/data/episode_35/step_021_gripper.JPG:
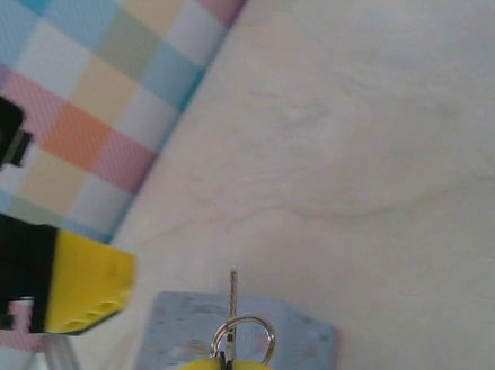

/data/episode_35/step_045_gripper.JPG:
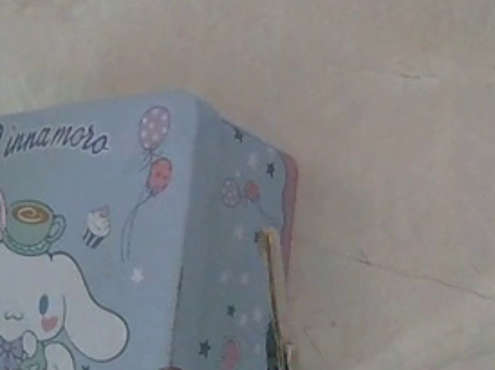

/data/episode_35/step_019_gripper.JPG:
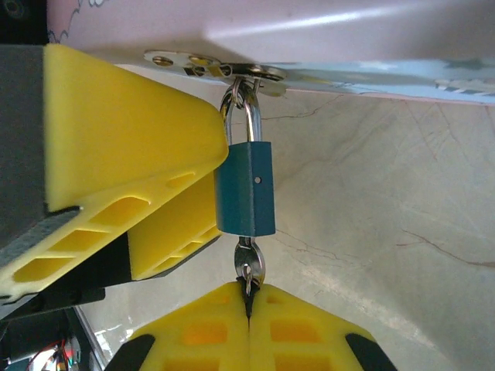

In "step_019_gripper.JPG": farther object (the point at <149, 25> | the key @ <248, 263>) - The key @ <248, 263>
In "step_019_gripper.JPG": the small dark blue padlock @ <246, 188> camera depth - 79 millimetres
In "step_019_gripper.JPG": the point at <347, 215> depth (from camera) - 108 millimetres
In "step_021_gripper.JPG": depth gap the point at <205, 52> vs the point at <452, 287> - 503 millimetres
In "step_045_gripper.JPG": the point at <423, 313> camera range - 269 millimetres
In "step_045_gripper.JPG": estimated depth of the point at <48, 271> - 283 millimetres
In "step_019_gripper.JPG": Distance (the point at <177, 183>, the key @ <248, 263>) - 34 millimetres
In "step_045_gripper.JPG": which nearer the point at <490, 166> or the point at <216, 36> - The point at <490, 166>
